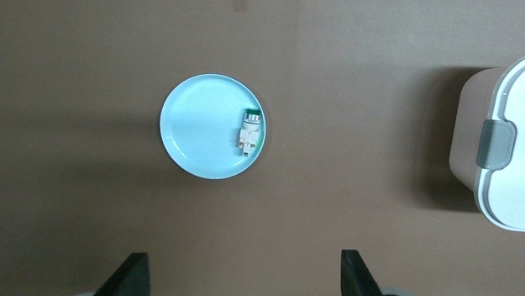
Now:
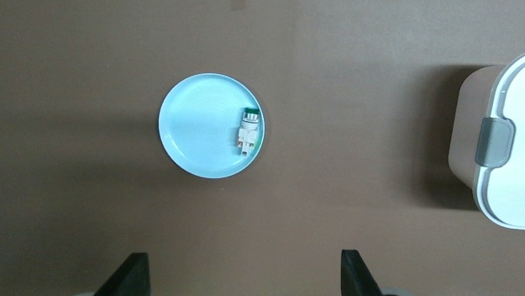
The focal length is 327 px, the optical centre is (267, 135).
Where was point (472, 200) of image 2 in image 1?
[473, 202]
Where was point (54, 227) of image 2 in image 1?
[54, 227]
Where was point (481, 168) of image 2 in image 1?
[483, 170]
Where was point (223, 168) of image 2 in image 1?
[224, 169]
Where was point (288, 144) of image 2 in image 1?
[289, 145]
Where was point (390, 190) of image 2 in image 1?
[390, 191]
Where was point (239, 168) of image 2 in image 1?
[240, 169]
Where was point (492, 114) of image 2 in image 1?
[494, 117]
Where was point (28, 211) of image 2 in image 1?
[28, 211]
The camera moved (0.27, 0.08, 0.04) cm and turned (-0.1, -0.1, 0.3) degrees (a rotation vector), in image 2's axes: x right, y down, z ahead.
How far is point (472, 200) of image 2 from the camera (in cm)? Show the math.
In image 1: (473, 202)
Lens distortion: small
With the camera's turn undone = (473, 202) rotated by (0.1, 0.1, -0.3) degrees = (474, 200)
Disparity in x = 474 - 472 = 2 px, too small to triangulate
Depth by eye ≈ 58.9 cm
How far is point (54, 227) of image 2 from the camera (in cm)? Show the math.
In image 1: (54, 227)
Lens distortion: small
With the camera's turn undone = (54, 227) rotated by (0.1, 0.1, -0.3) degrees = (55, 227)
Disparity in x = 55 - 54 = 1 px, too small to triangulate
Depth by eye ≈ 63.5 cm
